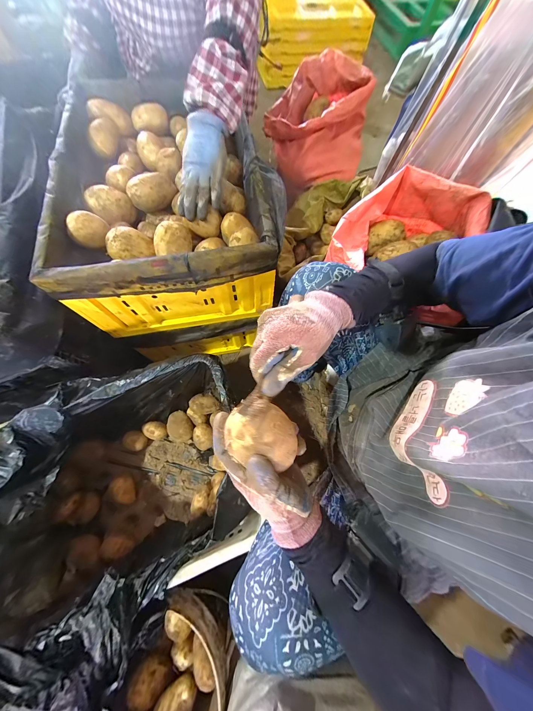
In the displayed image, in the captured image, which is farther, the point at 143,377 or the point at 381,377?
the point at 143,377

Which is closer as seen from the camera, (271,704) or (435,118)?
(271,704)

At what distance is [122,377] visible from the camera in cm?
45.3

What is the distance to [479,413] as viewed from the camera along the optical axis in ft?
0.624

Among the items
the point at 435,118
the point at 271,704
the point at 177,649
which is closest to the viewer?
the point at 271,704

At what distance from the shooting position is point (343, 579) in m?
0.231

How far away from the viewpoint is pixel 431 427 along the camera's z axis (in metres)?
0.249

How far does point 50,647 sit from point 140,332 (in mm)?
525

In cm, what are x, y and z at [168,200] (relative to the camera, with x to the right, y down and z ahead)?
(-22.2, -35.1, 51.6)

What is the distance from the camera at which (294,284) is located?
0.360m

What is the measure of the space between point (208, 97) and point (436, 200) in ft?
1.501

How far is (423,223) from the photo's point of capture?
521 mm

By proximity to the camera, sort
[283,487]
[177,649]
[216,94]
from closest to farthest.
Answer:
[283,487]
[216,94]
[177,649]

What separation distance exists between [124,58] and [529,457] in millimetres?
1270

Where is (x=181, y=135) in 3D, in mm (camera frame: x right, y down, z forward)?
(-186, -481, 496)

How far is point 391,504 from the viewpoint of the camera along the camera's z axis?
27.2 cm

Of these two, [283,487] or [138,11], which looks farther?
[138,11]

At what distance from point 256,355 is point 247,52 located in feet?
1.760

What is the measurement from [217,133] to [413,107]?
1192mm

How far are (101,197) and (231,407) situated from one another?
49.9 centimetres

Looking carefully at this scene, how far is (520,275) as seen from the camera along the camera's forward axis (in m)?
0.211

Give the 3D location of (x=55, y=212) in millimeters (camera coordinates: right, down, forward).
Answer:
(-372, -251, 400)

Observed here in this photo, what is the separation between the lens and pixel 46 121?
2.378 ft
